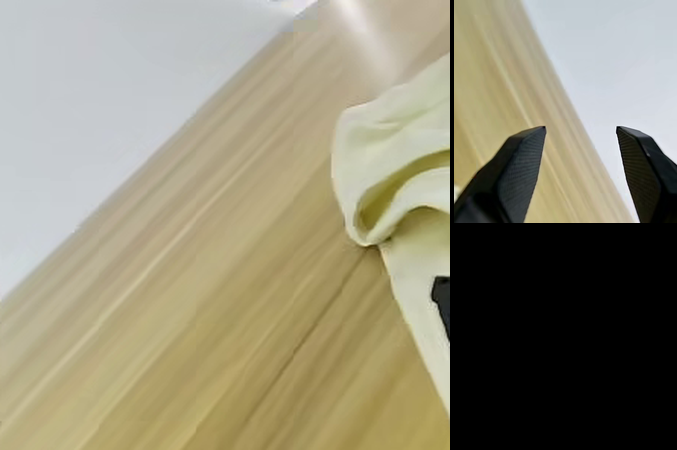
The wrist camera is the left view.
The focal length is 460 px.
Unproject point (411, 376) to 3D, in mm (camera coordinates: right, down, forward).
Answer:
(65, 53, 164)

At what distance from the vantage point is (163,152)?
69.5 centimetres

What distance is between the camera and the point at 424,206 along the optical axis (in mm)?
203

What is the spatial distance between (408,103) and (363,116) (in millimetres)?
25

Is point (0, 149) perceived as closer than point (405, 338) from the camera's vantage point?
No

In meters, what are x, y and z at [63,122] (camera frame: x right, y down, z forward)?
(-0.224, -0.142, 0.627)

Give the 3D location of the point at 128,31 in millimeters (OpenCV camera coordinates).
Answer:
(-140, -280, 664)

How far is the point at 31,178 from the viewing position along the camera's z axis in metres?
0.612

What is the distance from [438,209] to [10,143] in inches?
21.86

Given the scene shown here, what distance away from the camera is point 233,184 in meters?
0.416

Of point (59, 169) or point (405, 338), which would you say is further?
point (59, 169)

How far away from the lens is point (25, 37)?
23.41 inches

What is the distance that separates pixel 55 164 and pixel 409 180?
20.68 inches

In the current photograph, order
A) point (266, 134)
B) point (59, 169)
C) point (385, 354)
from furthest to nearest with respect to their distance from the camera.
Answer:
1. point (59, 169)
2. point (266, 134)
3. point (385, 354)

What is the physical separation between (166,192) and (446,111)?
33.1 cm

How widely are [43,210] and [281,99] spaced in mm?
351

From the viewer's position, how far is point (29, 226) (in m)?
0.612

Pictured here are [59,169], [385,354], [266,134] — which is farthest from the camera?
[59,169]

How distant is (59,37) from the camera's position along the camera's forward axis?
616mm

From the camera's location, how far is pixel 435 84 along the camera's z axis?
0.923 feet

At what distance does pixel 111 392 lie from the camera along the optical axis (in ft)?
0.888

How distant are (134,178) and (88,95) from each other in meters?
0.133
